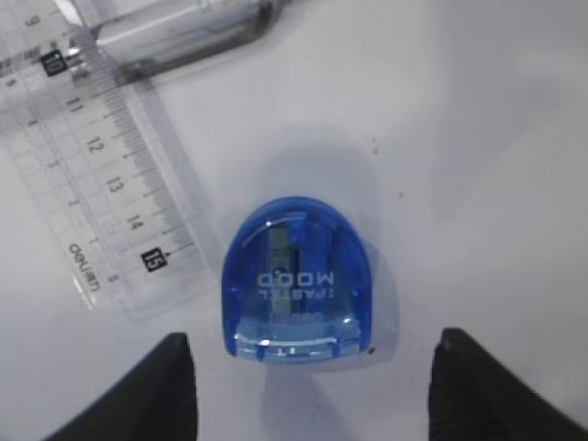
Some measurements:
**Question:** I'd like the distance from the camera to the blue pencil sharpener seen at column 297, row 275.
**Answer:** Looks like 13.3 cm.

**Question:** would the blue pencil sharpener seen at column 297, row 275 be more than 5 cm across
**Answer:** no

